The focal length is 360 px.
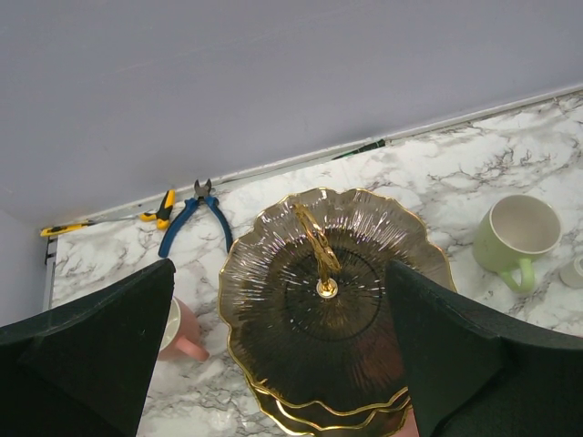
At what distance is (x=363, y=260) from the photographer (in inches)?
11.25

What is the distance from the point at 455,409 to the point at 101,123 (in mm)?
541

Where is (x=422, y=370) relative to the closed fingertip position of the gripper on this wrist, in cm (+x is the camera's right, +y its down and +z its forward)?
(4.5, 2.6, -4.2)

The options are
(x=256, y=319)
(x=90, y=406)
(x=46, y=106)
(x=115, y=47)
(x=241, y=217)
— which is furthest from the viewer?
(x=241, y=217)

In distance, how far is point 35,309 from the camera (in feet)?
1.92

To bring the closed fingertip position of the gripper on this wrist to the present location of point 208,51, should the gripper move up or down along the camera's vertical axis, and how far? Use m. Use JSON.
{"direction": "up", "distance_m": 0.231}

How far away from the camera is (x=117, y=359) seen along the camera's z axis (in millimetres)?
102

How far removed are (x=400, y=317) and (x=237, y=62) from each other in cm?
42.7

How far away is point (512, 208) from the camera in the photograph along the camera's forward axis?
45.3cm

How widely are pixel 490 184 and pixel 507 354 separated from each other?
1.901 ft

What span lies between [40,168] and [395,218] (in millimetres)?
531

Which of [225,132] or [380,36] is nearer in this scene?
[380,36]

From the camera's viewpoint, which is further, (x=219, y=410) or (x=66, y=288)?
(x=66, y=288)

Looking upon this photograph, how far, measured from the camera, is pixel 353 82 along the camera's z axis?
0.53 m

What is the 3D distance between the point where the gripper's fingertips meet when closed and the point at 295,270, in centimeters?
14.4

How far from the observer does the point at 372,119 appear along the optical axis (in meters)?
0.61

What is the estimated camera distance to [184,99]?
49.0 centimetres

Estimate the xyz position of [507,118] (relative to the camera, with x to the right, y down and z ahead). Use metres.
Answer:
(0.375, -0.183, 0.622)

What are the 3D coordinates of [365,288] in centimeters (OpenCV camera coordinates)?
(5.5, 5.0, 27.4)

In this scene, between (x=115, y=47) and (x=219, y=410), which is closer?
(x=115, y=47)

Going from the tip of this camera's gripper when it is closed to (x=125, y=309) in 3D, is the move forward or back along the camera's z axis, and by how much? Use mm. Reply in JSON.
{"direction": "back", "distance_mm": 43}

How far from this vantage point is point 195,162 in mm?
597

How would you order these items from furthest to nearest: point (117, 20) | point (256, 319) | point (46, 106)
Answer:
point (46, 106)
point (117, 20)
point (256, 319)

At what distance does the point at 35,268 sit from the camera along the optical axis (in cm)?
61.2

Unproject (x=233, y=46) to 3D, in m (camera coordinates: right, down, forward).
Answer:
(-0.076, -0.219, 0.442)

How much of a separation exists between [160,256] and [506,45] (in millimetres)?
627

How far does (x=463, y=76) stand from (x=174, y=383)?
2.087 ft
